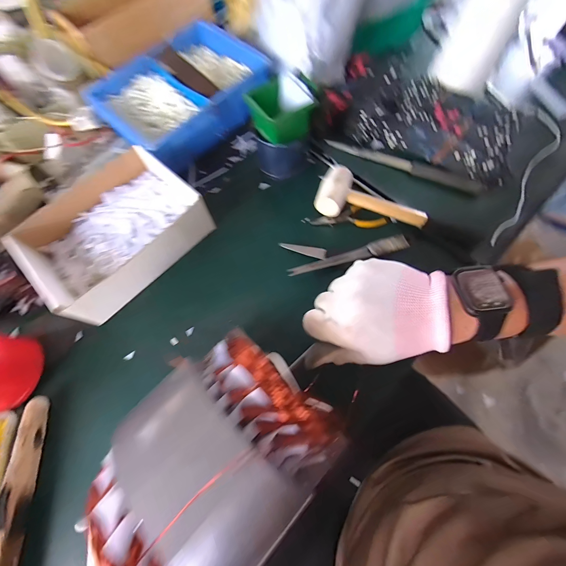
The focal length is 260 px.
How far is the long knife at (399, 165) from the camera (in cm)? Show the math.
Opposite edges: (327, 140), (484, 191)
Actual span across the view ~ 30.3 cm
Apparent span = sqrt((484 - 327)**2 + (191 - 140)**2) = 165 px
Depth = focal length * actual span / apparent span = 260 * 30.3 / 165 = 47.7 cm
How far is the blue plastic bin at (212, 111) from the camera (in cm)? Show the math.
Opposite edges: (124, 139), (248, 43)
Actual span across the view ~ 30.8 cm
Apparent span = sqrt((248 - 124)**2 + (139 - 43)**2) = 157 px
Depth = focal length * actual span / apparent span = 260 * 30.8 / 157 = 51.0 cm
